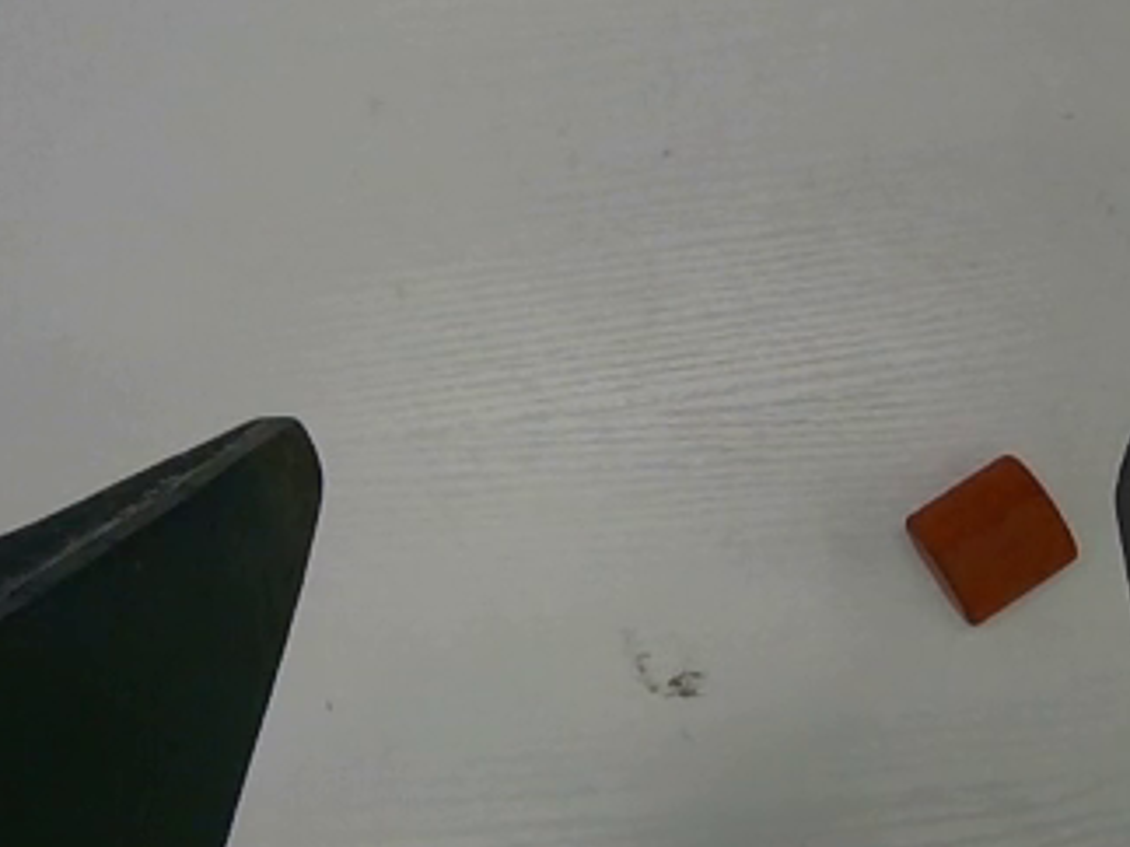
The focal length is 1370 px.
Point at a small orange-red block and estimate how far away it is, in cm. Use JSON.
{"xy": [995, 537], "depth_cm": 30.8}
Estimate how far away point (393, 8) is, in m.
0.352
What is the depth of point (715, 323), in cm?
33.7
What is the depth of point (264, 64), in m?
0.350
